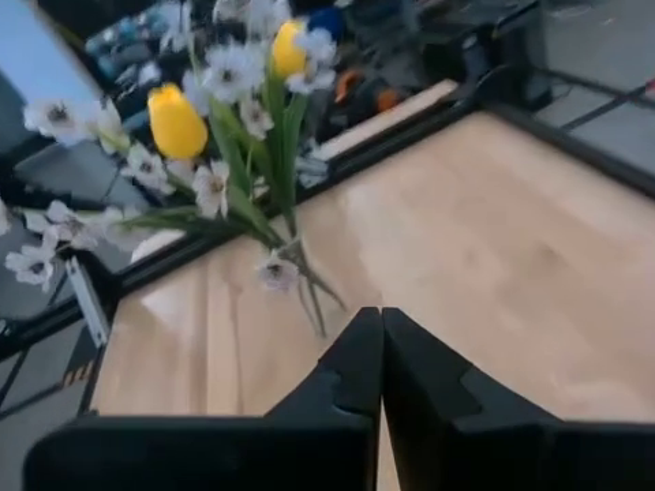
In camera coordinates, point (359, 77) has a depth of 202 cm.
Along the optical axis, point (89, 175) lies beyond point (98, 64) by 174 cm.
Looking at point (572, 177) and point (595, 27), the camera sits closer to point (572, 177).
